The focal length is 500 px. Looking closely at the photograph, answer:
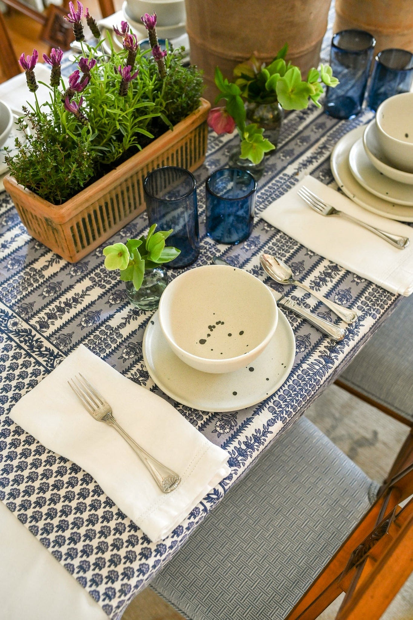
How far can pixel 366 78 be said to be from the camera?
3.74 ft

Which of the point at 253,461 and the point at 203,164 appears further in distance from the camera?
the point at 203,164

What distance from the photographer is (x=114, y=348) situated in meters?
0.79

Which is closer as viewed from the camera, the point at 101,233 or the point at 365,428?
the point at 101,233

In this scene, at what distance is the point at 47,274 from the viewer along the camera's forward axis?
89 centimetres

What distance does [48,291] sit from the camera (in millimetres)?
865

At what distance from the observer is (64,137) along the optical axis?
80 cm

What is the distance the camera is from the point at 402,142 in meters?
0.91

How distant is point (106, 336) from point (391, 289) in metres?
0.48

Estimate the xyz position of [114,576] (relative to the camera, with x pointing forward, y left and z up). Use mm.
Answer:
(587, 107, -311)

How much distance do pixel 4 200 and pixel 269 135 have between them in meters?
0.56

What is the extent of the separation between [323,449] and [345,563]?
9.9 inches

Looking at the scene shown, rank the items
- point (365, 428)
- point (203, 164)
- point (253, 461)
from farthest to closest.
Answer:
point (365, 428)
point (203, 164)
point (253, 461)

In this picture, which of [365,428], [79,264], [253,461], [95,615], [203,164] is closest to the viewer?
[95,615]

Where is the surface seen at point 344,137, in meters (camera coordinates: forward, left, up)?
(1.10, -0.30, 0.38)

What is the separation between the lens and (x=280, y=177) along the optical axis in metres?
1.05

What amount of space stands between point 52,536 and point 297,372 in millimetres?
402

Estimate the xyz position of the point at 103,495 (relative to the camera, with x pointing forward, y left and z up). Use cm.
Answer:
(65, 13, -24)

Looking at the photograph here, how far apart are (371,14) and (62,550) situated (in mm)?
1267

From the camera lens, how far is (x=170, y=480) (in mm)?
644

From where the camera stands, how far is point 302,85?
37.2 inches

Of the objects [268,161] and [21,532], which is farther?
[268,161]

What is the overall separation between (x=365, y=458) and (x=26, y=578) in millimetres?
1150
